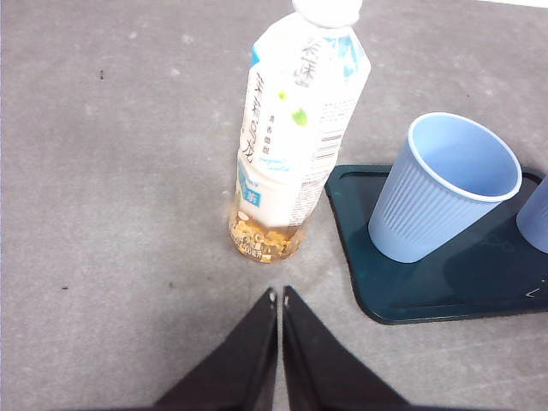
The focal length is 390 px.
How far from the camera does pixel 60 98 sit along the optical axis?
381 millimetres

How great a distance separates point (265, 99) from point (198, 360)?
178 mm

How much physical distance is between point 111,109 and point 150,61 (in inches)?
3.49

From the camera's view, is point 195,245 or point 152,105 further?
point 152,105

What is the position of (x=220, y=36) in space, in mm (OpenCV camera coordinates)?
(-76, -216, 495)

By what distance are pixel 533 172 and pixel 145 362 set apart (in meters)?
0.45

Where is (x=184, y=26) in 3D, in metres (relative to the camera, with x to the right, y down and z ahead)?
(-0.121, -0.228, 0.494)

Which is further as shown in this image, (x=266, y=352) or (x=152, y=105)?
(x=152, y=105)

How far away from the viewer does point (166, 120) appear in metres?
0.39

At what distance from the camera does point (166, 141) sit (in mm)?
374

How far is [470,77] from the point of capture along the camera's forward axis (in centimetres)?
55.0

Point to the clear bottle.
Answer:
[291,138]

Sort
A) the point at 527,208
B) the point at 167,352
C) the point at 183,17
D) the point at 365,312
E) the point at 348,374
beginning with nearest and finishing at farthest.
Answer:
the point at 348,374, the point at 167,352, the point at 365,312, the point at 527,208, the point at 183,17

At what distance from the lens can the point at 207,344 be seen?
0.889 feet

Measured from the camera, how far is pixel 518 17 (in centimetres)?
70.7

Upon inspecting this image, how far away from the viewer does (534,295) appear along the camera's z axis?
13.42 inches

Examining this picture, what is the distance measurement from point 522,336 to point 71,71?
0.49 metres

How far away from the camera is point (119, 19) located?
476mm
